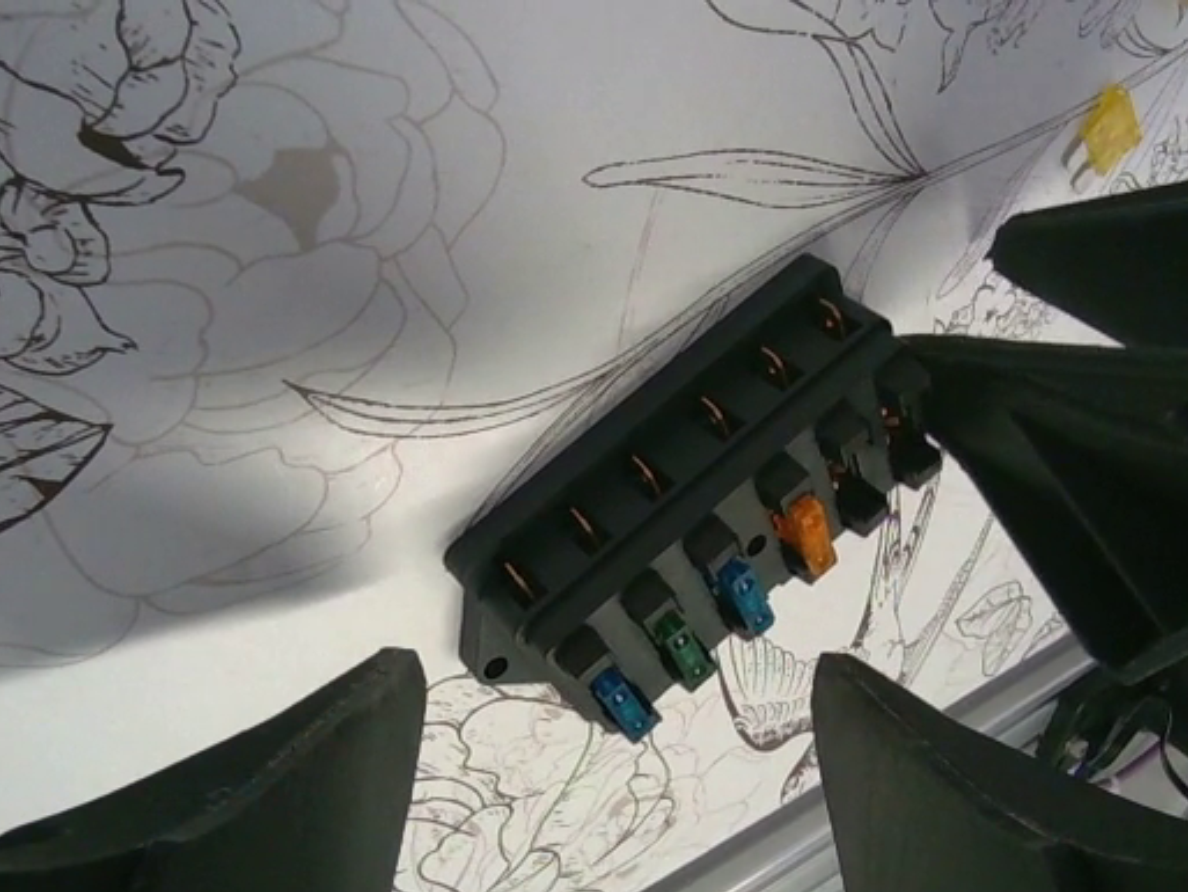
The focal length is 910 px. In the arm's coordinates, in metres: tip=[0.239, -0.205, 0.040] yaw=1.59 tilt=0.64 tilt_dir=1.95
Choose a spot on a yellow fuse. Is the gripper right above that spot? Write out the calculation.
Yellow fuse: pixel (1112, 126)
Spot straight below the gripper: (555, 632)
Offset right in the picture ~ 0.167 m
Offset up in the picture ~ 0.057 m
Picture right, in the arm's axes = (cos(yaw), sin(yaw)) = (cos(1.59), sin(1.59)) = (-0.019, 1.000)
Picture up, in the arm's axes = (-sin(yaw), cos(yaw)) = (-1.000, -0.019)
Move = offset right * picture right + offset up * picture up = 0.167 * (-0.019, 1.000) + 0.057 * (-1.000, -0.019) = (-0.060, 0.166) m
Target = tip + move = (0.239, -0.205) + (-0.060, 0.166) = (0.179, -0.039) m
Length of the move = sqrt((-0.060)**2 + 0.166**2) = 0.177 m
Lined up (within 0.02 m)? 0.177 >= 0.02, so no
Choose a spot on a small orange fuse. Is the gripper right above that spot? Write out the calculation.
Small orange fuse: pixel (802, 527)
Spot straight below the gripper: (555, 632)
Offset right in the picture ~ 0.048 m
Offset up in the picture ~ 0.008 m
Picture right, in the arm's axes = (cos(yaw), sin(yaw)) = (cos(1.59), sin(1.59)) = (-0.019, 1.000)
Picture up, in the arm's axes = (-sin(yaw), cos(yaw)) = (-1.000, -0.019)
Move = offset right * picture right + offset up * picture up = 0.048 * (-0.019, 1.000) + 0.008 * (-1.000, -0.019) = (-0.009, 0.048) m
Target = tip + move = (0.239, -0.205) + (-0.009, 0.048) = (0.230, -0.157) m
Length of the move = sqrt((-0.009)**2 + 0.048**2) = 0.049 m
Lined up (within 0.02 m)? 0.049 >= 0.02, so no
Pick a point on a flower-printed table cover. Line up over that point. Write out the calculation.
Flower-printed table cover: pixel (258, 279)
Spot straight below the gripper: (555, 632)
Offset right in the picture ~ -0.029 m
Offset up in the picture ~ 0.062 m
Picture right, in the arm's axes = (cos(yaw), sin(yaw)) = (cos(1.59), sin(1.59)) = (-0.019, 1.000)
Picture up, in the arm's axes = (-sin(yaw), cos(yaw)) = (-1.000, -0.019)
Move = offset right * picture right + offset up * picture up = -0.029 * (-0.019, 1.000) + 0.062 * (-1.000, -0.019) = (-0.061, -0.030) m
Target = tip + move = (0.239, -0.205) + (-0.061, -0.030) = (0.178, -0.235) m
Length of the move = sqrt((-0.061)**2 + (-0.030)**2) = 0.068 m
Lined up already (within 0.02 m)? 0.068 >= 0.02, so no
